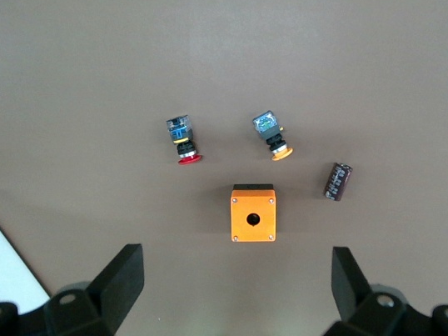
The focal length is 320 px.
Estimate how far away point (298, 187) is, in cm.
57.7
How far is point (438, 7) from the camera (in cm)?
52.2
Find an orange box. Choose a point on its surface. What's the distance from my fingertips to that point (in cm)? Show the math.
Where the fingertips would meet: pixel (240, 254), depth ≈ 16.4 cm
Orange box: pixel (253, 202), depth ≈ 51.8 cm
Ahead = object depth − fingertip depth = 51.8 − 16.4 = 35.4 cm
Right of the fingertips ≈ -0.3 cm
Down from the fingertips ≈ 4.5 cm
Straight-line distance = √(ahead² + right² + down²) = √(35.4² + (-0.3)² + 4.5²) = 35.7 cm
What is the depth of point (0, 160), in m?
0.555
